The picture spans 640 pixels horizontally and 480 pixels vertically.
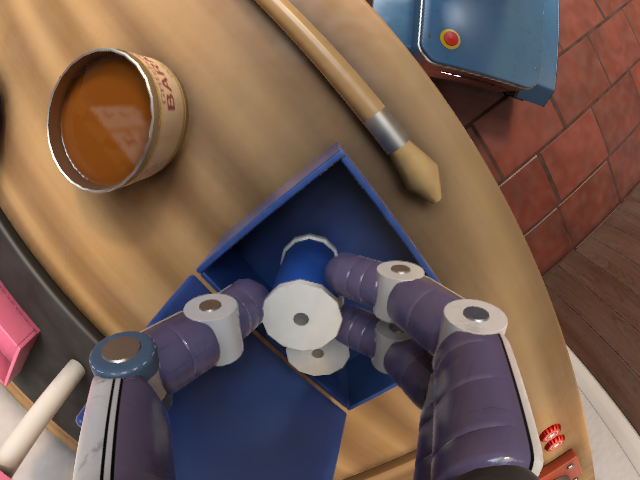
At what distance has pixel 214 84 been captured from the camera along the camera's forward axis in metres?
0.154

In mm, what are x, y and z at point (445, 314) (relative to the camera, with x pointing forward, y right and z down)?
(76, 31, 19)

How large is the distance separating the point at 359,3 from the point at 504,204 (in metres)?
0.142

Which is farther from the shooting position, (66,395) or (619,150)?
(619,150)

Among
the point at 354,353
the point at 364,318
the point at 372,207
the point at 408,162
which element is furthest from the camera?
the point at 354,353

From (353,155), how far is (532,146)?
1.032 meters

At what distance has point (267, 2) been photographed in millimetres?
128

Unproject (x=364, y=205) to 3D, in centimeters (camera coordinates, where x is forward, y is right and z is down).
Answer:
(17.4, 2.4, -1.9)

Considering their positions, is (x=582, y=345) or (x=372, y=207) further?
(x=582, y=345)

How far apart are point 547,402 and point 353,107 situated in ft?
1.071

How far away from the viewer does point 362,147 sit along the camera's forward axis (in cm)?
16.6

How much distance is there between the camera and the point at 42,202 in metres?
0.177

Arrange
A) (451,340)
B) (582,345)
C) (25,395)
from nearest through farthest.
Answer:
1. (451,340)
2. (25,395)
3. (582,345)

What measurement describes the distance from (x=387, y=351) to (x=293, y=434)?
7.2cm

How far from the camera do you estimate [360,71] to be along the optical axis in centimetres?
15.1

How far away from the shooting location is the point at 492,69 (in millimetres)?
586

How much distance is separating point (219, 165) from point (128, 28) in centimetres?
10.5

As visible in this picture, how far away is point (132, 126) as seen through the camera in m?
0.133

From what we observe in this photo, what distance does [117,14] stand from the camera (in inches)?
5.31

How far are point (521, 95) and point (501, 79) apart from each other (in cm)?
16.2

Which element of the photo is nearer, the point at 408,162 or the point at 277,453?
the point at 277,453

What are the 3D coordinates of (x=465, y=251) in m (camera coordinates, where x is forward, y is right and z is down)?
(0.186, 0.089, 0.007)

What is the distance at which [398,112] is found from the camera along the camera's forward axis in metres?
0.158
